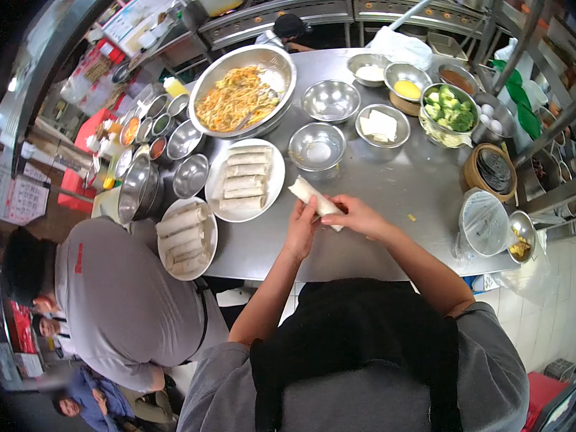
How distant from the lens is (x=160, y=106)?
0.863 metres

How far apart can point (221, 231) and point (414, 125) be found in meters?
0.690

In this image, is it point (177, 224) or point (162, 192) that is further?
point (162, 192)

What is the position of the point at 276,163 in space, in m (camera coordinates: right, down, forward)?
(-0.032, -0.146, 0.610)

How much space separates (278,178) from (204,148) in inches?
12.62

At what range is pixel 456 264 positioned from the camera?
1.495 ft

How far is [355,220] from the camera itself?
42.0 centimetres

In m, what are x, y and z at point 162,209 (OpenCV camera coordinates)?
(-0.478, -0.030, 0.749)

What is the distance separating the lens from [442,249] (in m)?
0.470

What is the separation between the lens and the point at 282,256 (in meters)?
0.434

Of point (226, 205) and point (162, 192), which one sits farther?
point (162, 192)

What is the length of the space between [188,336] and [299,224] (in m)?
0.485

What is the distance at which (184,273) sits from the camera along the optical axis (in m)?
0.600

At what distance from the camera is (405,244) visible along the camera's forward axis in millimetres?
365

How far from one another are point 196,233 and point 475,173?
0.786 m

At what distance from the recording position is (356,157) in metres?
0.590

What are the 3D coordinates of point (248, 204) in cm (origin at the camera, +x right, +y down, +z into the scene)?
(-10.6, -3.1, 59.5)

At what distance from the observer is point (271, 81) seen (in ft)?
2.052

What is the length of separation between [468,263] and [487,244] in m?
0.098

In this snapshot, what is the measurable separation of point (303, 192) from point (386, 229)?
7.46 inches
